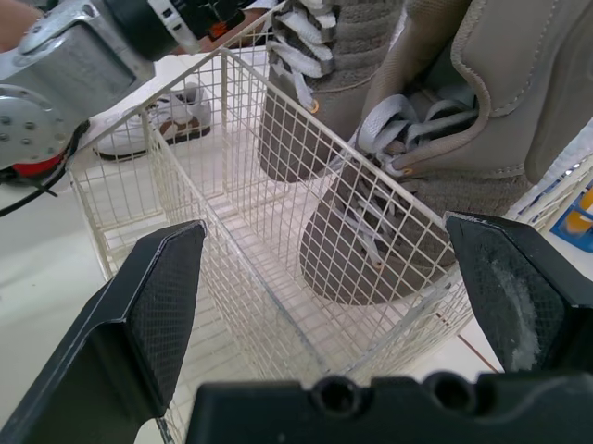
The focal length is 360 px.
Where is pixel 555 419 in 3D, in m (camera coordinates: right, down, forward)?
(0.031, 0.024, 0.042)

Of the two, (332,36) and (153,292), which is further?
(332,36)

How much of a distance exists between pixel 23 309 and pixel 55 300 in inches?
0.91

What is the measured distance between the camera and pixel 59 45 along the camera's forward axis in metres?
0.175

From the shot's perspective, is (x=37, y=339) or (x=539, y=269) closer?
(x=539, y=269)

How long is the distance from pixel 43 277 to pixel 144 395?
0.323m

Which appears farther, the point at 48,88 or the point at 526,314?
the point at 48,88

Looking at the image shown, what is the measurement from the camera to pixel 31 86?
181mm

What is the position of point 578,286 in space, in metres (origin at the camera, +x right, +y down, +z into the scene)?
(0.049, 0.011, 0.060)

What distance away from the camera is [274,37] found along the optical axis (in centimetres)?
22.0

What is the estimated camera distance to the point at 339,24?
19.7 cm

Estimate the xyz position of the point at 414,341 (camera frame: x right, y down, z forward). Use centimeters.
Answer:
(6.0, 5.9, 17.6)

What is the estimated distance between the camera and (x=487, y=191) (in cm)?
14.1

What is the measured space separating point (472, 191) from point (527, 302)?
87mm

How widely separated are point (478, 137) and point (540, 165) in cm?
2.7

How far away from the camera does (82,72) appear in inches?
7.37

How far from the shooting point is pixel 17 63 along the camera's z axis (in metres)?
0.177

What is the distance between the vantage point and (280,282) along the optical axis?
0.344m

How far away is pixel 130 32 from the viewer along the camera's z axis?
0.623 feet

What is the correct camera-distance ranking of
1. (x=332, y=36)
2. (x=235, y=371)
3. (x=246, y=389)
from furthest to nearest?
(x=235, y=371)
(x=332, y=36)
(x=246, y=389)

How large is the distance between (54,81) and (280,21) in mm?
127

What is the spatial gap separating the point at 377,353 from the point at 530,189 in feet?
0.291

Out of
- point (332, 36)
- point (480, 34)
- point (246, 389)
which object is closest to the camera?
point (246, 389)
